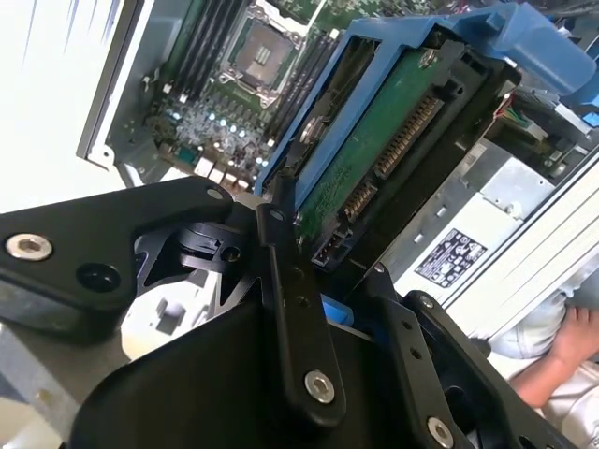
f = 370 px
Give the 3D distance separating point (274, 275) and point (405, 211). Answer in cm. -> 4.5 cm
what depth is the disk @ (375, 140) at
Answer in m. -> 0.114 m
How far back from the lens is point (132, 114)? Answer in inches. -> 15.8 in
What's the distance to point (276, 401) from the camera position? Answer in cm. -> 6.4 cm
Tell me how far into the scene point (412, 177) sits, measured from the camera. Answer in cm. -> 10.5 cm
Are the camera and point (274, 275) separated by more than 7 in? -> no
